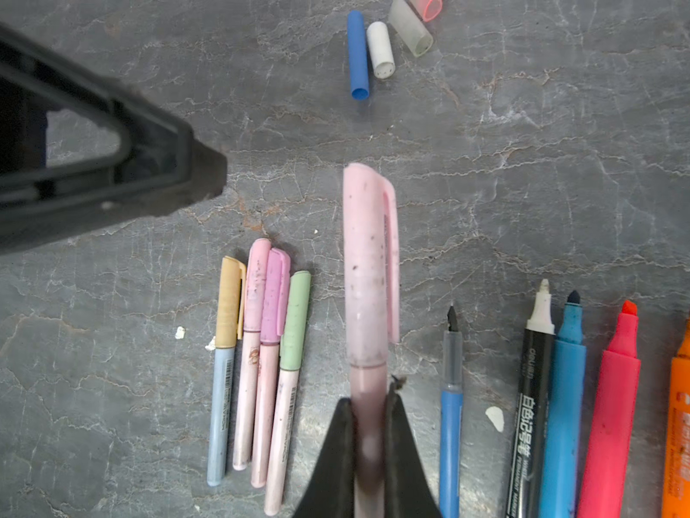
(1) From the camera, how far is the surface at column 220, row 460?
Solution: 197 mm
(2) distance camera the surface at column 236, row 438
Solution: 193 mm
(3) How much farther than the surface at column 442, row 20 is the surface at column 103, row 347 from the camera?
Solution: 47 mm
